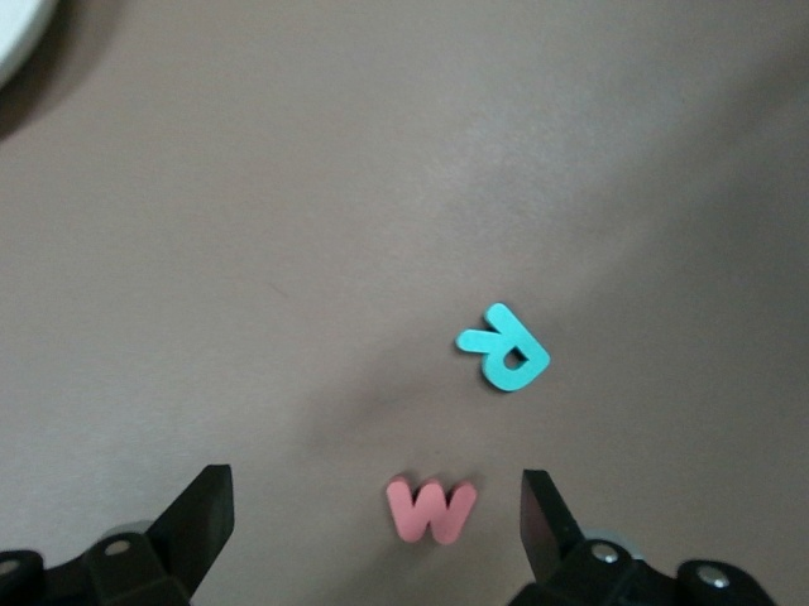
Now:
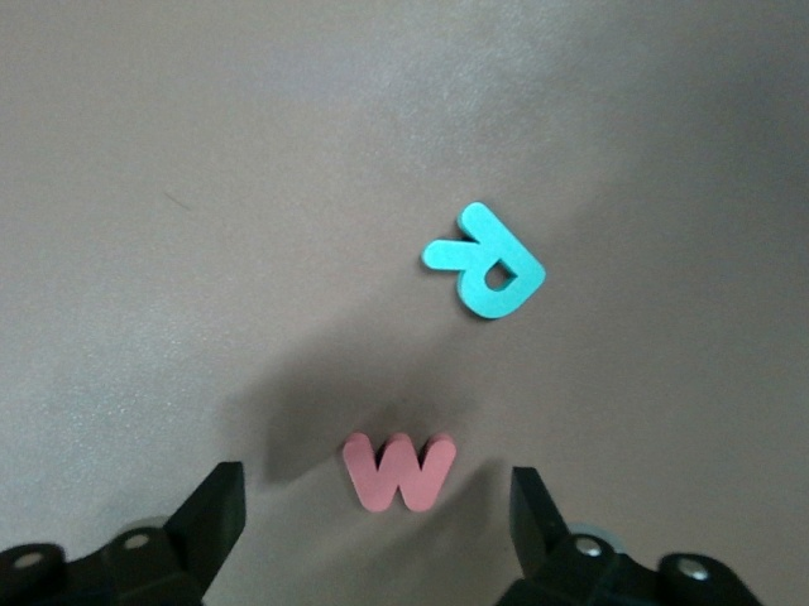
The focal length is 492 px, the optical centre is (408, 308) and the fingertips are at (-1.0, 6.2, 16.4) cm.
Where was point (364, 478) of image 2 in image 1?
[402, 514]
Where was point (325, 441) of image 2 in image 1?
[371, 481]
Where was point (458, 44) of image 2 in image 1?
[489, 189]
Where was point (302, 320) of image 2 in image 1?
[362, 384]
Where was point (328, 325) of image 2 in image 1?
[381, 389]
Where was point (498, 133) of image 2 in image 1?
[517, 252]
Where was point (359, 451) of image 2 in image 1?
[399, 491]
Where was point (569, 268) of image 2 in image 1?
[569, 355]
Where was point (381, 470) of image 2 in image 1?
[416, 508]
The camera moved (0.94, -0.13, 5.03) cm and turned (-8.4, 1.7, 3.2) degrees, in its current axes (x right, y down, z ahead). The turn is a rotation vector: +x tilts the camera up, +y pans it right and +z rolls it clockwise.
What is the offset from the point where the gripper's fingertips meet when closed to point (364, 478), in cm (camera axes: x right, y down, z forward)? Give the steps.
Match in image 1: (402, 514)
Lens distortion: small
Corrected for the turn = (402, 514) rotated by (8.4, -1.7, -3.2) degrees = (397, 434)
Shift in y = 434 - 478 = -44 px
Pixels from centre = 434 - 308 = 126 px
Depth = (focal length · move down - pixels from centre · move ahead) / shift = (492 · (-0.13) - 126 · 5.03) / (-44) = (-63.96 - 633.78) / (-44) = -697.74 / (-44) = 15.9 cm
Right of the camera = (x - centre x) · depth / focal length = (364 - 408) · 15.9 / 492 = -1.4 cm
Down from the camera = (y - centre y) · depth / focal length = (478 - 308) · 15.9 / 492 = 5.5 cm
From the fingertips = (right, down, depth) - fingertips = (-1.4, 5.5, 15.9) - (-1.0, 6.2, 16.4) = (-0.4, -0.7, -0.5) cm
Is that point where the fingertips would close? yes
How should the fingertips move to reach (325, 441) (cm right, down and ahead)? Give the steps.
Match in image 1: (371, 481)
Lens distortion: small
Corrected for the turn = (371, 481) rotated by (8.4, -1.7, -3.2) degrees = (365, 406)
Shift in x = 365 - 325 = 40 px
Pixels from centre = 365 - 408 = -43 px
Depth = (focal length · move right - pixels from centre · move ahead) / shift = (492 · 0.94 - (-43) · 5.03) / 40 = (462.48 - (-216.29)) / 40 = 678.77 / 40 = 17.0 cm
Right of the camera = (x - centre x) · depth / focal length = (325 - 408) · 17.0 / 492 = -2.9 cm
Down from the camera = (y - centre y) · depth / focal length = (441 - 308) · 17.0 / 492 = 4.6 cm
From the fingertips = (right, down, depth) - fingertips = (-2.9, 4.6, 17.0) - (-1.0, 6.2, 16.4) = (-1.9, -1.6, 0.6) cm
Is that point where the fingertips would close? maybe
